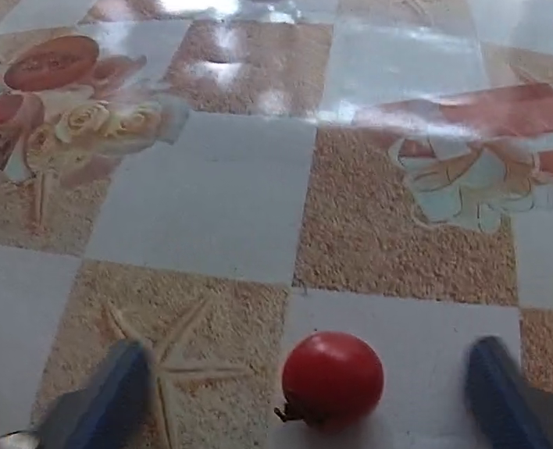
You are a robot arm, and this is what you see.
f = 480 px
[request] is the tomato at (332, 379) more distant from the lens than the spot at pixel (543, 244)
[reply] No.
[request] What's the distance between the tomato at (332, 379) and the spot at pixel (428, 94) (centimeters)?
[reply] 11.9 cm.
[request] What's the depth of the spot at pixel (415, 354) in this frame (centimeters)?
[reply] 11.9 cm.
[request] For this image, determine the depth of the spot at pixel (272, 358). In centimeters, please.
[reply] 12.1 cm.
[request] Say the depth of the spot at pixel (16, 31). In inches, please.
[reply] 8.8 in.
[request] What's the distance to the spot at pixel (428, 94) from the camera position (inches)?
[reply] 6.7 in.
